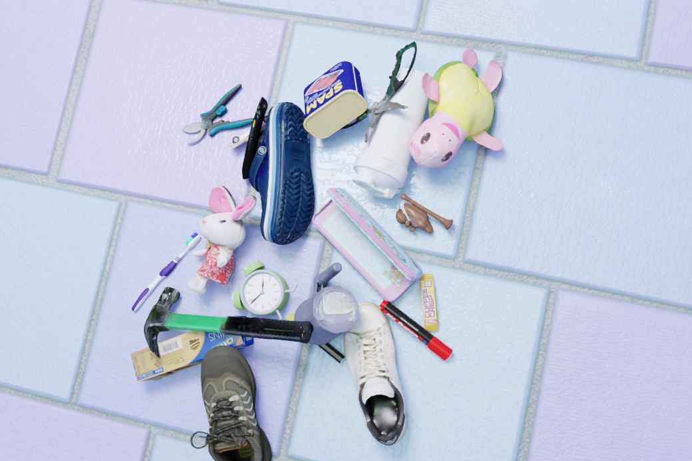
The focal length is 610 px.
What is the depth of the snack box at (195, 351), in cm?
108.2
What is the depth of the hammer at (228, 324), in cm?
102.1
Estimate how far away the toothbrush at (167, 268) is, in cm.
112.7
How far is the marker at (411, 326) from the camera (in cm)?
104.4
